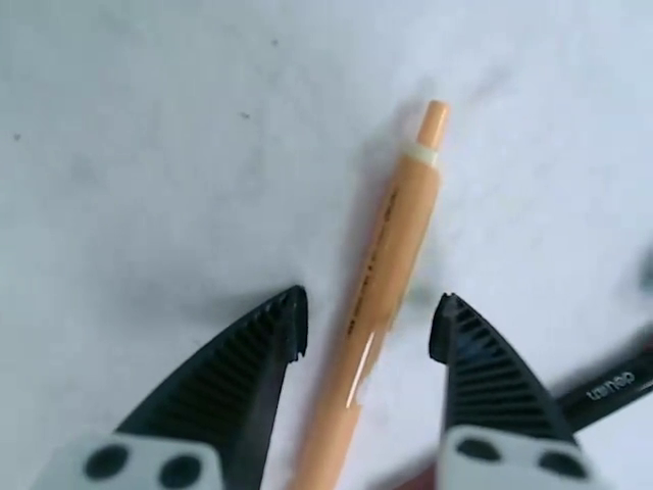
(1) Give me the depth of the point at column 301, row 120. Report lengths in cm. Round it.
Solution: 13 centimetres
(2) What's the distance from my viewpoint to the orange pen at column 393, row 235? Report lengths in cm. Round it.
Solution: 14 centimetres
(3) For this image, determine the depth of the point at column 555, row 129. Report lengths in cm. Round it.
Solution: 14 centimetres
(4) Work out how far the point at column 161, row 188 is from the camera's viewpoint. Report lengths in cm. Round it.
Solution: 14 centimetres
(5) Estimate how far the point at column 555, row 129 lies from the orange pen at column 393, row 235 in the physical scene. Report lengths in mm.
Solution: 58 millimetres
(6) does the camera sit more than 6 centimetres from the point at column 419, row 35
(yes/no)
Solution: Yes
